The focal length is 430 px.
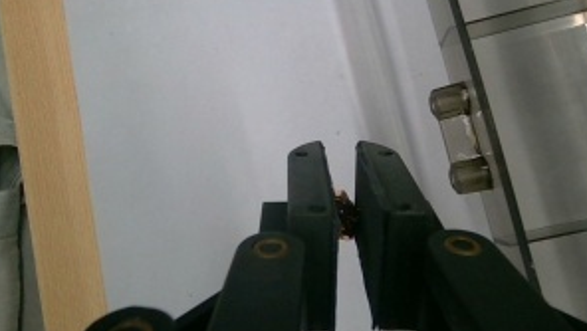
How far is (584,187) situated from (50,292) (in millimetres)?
244

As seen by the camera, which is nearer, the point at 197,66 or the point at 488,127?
the point at 488,127

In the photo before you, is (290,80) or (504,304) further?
(290,80)

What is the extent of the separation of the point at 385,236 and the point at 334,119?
11.2 centimetres

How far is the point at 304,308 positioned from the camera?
0.213ft

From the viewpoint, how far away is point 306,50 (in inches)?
7.37

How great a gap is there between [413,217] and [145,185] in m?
0.142

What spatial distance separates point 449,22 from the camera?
0.601ft

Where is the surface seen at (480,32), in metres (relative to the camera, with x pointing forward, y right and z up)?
(0.182, 0.081, 0.058)

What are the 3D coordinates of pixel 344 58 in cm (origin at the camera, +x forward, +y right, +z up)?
(18.6, 2.2, 4.7)

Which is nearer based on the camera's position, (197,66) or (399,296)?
(399,296)

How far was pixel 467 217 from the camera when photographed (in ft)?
0.578

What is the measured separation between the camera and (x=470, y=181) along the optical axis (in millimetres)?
132

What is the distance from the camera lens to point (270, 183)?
184 mm

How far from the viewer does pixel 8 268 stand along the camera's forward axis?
0.787 ft

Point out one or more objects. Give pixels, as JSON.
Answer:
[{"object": "small clear handle", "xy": [461, 139]}, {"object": "transparent smoked-plastic box", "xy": [578, 58]}]

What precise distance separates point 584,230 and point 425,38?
102 millimetres

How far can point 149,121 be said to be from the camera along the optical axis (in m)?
0.191
